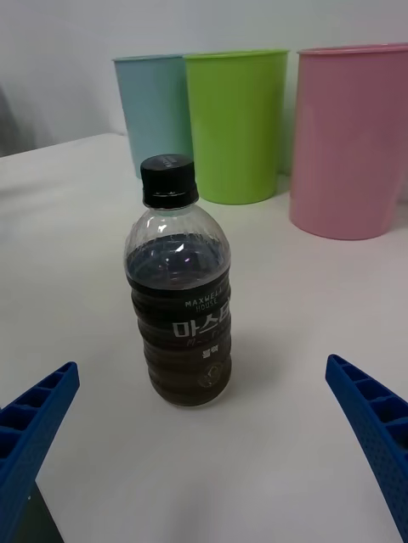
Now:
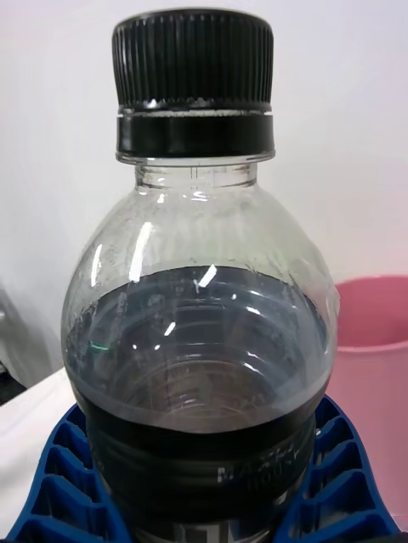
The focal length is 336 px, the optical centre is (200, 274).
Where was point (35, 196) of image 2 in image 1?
out of view
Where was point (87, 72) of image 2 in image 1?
out of view
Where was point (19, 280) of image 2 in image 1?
[18, 57]
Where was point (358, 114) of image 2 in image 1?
out of view
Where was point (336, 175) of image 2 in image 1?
out of view
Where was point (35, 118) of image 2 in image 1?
out of view
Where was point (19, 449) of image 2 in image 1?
[22, 180]
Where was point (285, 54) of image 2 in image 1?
out of view
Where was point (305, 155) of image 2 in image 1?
out of view
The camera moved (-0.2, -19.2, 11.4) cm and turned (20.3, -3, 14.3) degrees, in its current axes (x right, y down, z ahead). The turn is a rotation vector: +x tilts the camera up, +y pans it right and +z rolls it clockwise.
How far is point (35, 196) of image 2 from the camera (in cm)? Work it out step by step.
Same point in image 1: out of view, so can't triangulate
Estimated depth ≈ 103.7 cm
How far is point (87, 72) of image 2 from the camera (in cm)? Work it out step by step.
Same point in image 1: out of view, so can't triangulate
Estimated depth ≈ 65.7 cm
